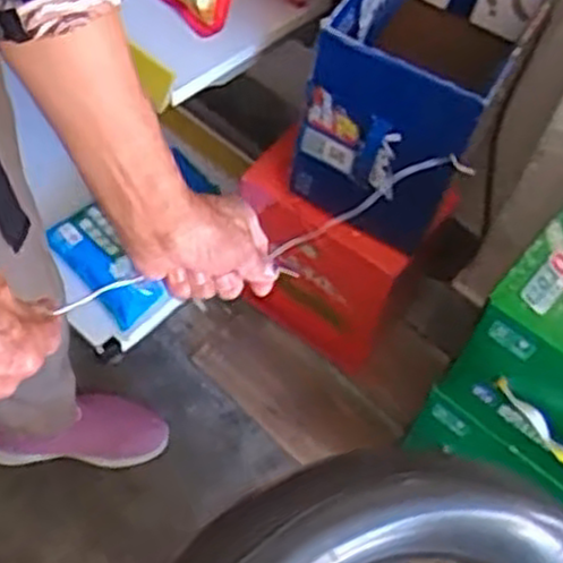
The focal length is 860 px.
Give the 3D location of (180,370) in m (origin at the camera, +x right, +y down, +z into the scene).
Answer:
(-0.148, 0.132, 1.258)

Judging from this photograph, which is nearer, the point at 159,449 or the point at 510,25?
the point at 510,25

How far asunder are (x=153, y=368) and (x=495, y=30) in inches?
25.99

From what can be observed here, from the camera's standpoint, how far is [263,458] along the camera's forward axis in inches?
46.59

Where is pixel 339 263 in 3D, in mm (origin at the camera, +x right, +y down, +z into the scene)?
(71, -23, 1070)

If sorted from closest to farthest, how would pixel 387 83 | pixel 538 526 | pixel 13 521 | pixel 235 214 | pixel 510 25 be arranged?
pixel 538 526, pixel 235 214, pixel 387 83, pixel 510 25, pixel 13 521

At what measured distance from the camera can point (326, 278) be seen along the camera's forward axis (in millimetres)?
1115

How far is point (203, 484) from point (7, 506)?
0.258 meters

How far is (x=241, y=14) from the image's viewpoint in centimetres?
100.9

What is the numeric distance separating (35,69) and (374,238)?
0.644 m

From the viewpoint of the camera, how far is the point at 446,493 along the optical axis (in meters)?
0.214

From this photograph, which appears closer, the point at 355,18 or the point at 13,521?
the point at 355,18

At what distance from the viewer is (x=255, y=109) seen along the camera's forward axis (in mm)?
1470

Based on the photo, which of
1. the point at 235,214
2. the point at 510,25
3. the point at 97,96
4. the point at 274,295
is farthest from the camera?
the point at 274,295

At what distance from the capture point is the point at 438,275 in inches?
51.99

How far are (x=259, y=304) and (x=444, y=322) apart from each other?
27.8 centimetres

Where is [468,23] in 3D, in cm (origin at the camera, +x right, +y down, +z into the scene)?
(21.4, -29.6, 99.6)

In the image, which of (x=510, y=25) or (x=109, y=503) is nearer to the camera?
(x=510, y=25)

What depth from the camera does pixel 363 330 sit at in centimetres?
111.1

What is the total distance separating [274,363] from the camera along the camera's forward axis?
4.254 ft

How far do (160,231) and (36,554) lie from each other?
0.720 m

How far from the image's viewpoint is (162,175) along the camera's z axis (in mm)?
508

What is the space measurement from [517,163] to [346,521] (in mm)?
923
